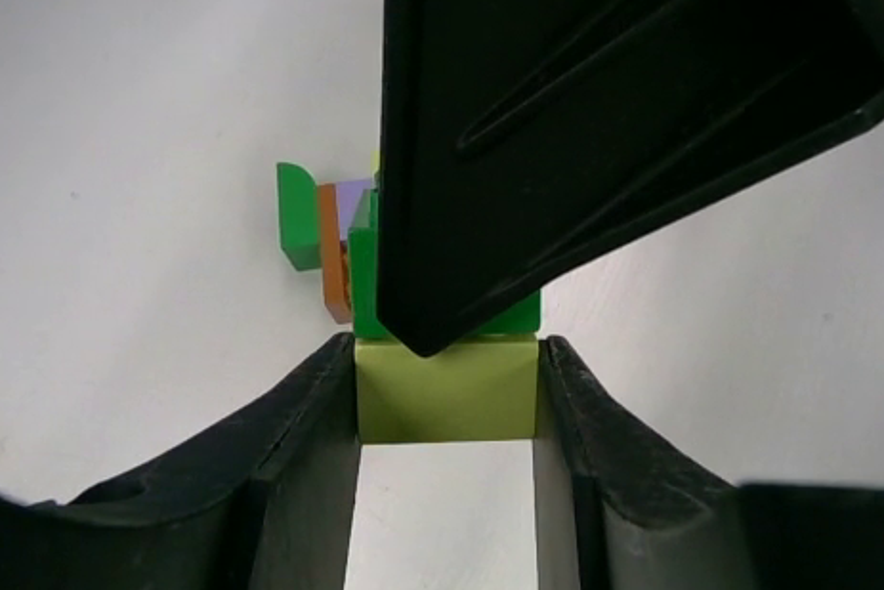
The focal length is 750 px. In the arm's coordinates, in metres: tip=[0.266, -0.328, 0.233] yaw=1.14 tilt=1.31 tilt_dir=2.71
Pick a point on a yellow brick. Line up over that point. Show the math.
Yellow brick: pixel (470, 392)
Going straight down, the gripper lands at: (442, 354)
Gap right in the picture ≈ 0.006 m
Gap up in the picture ≈ -0.014 m
Picture right, in the arm's axes = (cos(yaw), sin(yaw)) = (cos(1.14), sin(1.14)) = (0.418, 0.909)
Picture up, in the arm's axes = (-sin(yaw), cos(yaw)) = (-0.909, 0.418)
Move = gap right × picture right + gap up × picture up = 0.006 × (0.418, 0.909) + (-0.014) × (-0.909, 0.418) = (0.015, 0.000) m
New position = tip + move = (0.266, -0.328) + (0.015, 0.000) = (0.281, -0.328) m
Distance to move = √(0.015² + 0.000²) = 0.015 m
Lined up already (within 0.02 m)? 0.015 < 0.02, so yes
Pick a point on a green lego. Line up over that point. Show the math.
Green lego: pixel (296, 186)
Going straight down, the gripper lands at: (442, 354)
Gap right in the picture ≈ -0.083 m
Gap up in the picture ≈ 0.143 m
Picture right, in the arm's axes = (cos(yaw), sin(yaw)) = (cos(1.14), sin(1.14)) = (0.418, 0.909)
Picture up, in the arm's axes = (-sin(yaw), cos(yaw)) = (-0.909, 0.418)
Move = gap right × picture right + gap up × picture up = -0.083 × (0.418, 0.909) + 0.143 × (-0.909, 0.418) = (-0.165, -0.016) m
New position = tip + move = (0.266, -0.328) + (-0.165, -0.016) = (0.101, -0.344) m
Distance to move = √((-0.165)² + (-0.016)²) = 0.166 m
Lined up already (within 0.02 m)? 0.166 ≥ 0.02, so no
